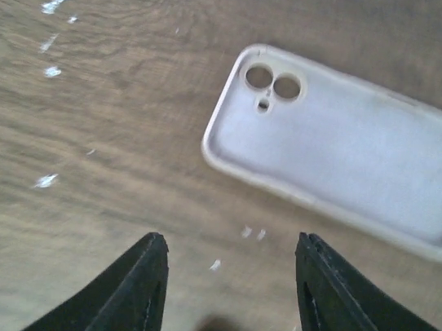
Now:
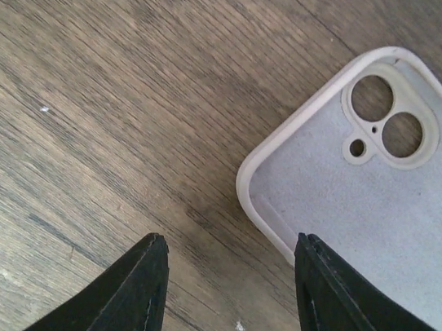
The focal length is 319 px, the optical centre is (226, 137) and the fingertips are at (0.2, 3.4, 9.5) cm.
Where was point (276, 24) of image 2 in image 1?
[190, 60]
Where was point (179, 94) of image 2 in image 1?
[155, 115]
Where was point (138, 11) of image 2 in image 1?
[118, 85]
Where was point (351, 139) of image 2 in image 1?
[257, 101]
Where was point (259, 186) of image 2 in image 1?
[217, 147]
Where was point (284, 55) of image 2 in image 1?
[201, 72]
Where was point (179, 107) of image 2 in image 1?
[157, 122]
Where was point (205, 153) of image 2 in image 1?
[180, 140]
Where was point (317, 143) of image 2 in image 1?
[239, 111]
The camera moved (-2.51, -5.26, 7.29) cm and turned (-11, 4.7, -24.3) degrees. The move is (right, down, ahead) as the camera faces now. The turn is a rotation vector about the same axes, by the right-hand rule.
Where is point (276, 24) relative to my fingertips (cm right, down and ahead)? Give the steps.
Same point in image 1: (190, 60)
Lens distortion: small
With the camera's turn undone = (190, 60) rotated by (11, -4.7, 24.3) degrees = (212, -23)
Disparity in x = 212 - 276 = -64 px
Pixels from centre = 212 - 226 = -14 px
Depth = (focal length * move right - pixels from centre * move ahead) / disparity = (319 * (-2.51) - (-14) * 7.29) / (-64) = (-800.69 - (-102.06)) / (-64) = -698.63 / (-64) = 10.9 cm
Right of the camera = (x - centre x) * depth / focal length = (276 - 226) * 10.9 / 319 = 1.7 cm
Down from the camera = (y - centre y) * depth / focal length = (24 - 137) * 10.9 / 319 = -3.9 cm
Offset = (right, down, depth) - fingertips = (1.7, -3.9, 10.9) - (0.2, 3.4, 9.5) = (1.5, -7.3, 1.4) cm
Would closing now pinch that exact spot? no
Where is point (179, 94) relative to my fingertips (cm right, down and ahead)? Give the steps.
Same point in image 1: (155, 115)
Lens distortion: small
With the camera's turn undone = (155, 115) rotated by (11, -4.7, 24.3) degrees = (154, 17)
Disparity in y = 17 - 94 = -77 px
Pixels from centre = 17 - 137 = -120 px
Depth = (focal length * move down - pixels from centre * move ahead) / disparity = (319 * (-5.26) - (-120) * 7.29) / (-77) = (-1677.94 - (-874.8)) / (-77) = -803.14 / (-77) = 10.4 cm
Right of the camera = (x - centre x) * depth / focal length = (179 - 226) * 10.4 / 319 = -1.5 cm
Down from the camera = (y - centre y) * depth / focal length = (94 - 137) * 10.4 / 319 = -1.4 cm
Offset = (right, down, depth) - fingertips = (-1.5, -1.4, 10.4) - (0.2, 3.4, 9.5) = (-1.7, -4.8, 0.9) cm
Would closing now pinch that exact spot? no
